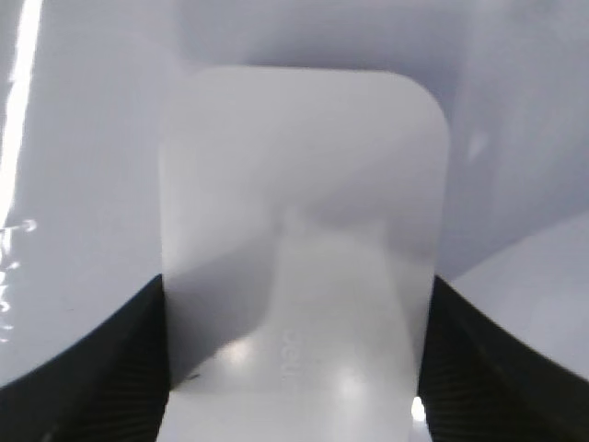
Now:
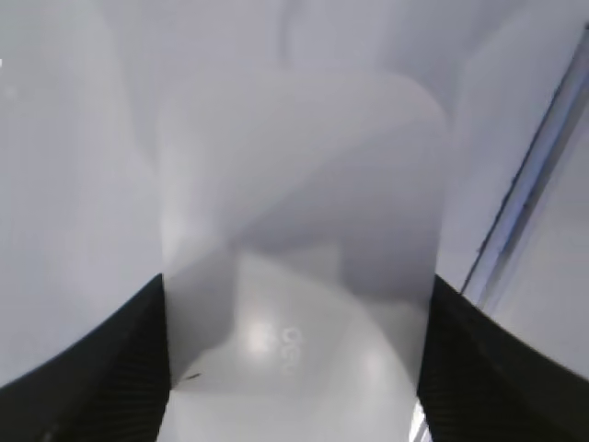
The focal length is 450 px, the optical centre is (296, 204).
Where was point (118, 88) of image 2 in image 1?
hidden
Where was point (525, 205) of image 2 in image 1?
out of view
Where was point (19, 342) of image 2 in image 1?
out of view
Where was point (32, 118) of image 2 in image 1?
[48, 343]
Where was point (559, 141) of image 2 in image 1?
out of view
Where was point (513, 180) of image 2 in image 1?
out of view
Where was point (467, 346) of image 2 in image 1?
on the gripper
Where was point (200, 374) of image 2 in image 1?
moved
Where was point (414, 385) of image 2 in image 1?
moved
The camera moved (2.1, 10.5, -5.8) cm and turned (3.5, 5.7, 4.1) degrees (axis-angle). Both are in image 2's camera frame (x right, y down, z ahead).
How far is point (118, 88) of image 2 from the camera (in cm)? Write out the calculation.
Match in image 1: hidden, so can't triangulate
Estimated depth ≈ 20.5 cm
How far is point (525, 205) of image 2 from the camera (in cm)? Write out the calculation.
Match in image 1: out of view, so can't triangulate
Estimated depth ≈ 22.8 cm
